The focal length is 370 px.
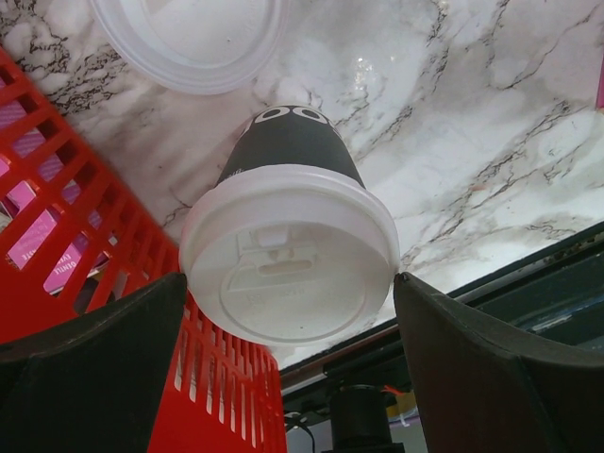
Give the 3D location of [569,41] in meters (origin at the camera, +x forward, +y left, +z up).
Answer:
(0.199, -0.144, 0.103)

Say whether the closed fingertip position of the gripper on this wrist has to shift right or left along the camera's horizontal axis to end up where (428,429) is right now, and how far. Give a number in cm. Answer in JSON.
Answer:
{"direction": "right", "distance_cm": 4.3}

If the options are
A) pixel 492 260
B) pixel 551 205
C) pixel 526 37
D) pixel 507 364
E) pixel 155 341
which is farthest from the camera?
pixel 492 260

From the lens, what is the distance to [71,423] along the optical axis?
76 mm

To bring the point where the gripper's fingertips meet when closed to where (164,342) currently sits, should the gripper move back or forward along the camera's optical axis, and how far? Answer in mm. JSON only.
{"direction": "back", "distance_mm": 24}

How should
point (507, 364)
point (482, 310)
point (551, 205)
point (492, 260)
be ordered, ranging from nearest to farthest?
point (507, 364)
point (551, 205)
point (492, 260)
point (482, 310)

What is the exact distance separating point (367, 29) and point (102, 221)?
17.9cm

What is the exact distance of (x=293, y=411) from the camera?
455 mm

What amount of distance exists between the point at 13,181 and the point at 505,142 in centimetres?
27.1

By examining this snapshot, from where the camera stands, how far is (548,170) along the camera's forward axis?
251 mm

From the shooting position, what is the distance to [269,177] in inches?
4.84

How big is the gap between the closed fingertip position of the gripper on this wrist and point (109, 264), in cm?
10.9

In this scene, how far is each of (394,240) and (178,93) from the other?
0.501 feet

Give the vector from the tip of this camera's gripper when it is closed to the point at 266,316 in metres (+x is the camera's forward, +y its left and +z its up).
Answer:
(0.007, 0.010, -0.017)

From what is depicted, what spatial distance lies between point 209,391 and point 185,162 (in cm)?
15.0

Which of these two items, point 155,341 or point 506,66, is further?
point 506,66

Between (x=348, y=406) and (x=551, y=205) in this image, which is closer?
(x=551, y=205)

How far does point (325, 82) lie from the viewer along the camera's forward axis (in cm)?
21.0

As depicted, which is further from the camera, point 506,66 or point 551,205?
point 551,205

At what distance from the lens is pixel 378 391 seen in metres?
0.427

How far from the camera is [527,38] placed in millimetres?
198

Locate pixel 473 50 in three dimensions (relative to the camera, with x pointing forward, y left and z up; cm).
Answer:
(20.1, -9.3, 9.9)

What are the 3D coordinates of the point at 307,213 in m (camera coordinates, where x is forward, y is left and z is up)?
(0.120, -0.001, 0.006)

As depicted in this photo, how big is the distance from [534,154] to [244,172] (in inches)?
8.23

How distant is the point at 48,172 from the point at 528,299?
0.383 m

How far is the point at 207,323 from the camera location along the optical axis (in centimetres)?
27.0

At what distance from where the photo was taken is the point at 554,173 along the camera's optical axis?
25.2cm
